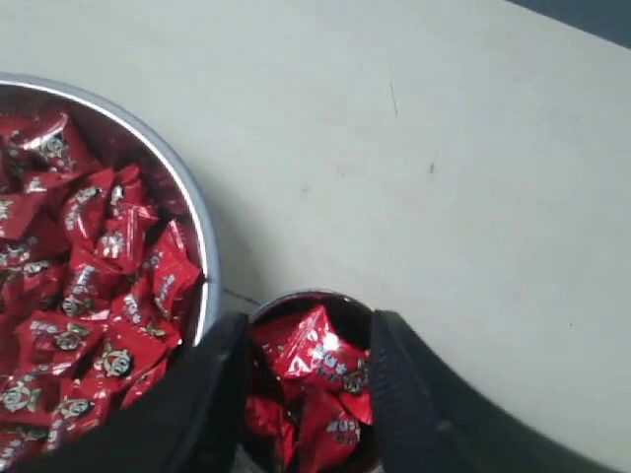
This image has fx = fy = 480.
I need the width of the red candy at (82, 216). Round it.
Answer: 2 cm or so.
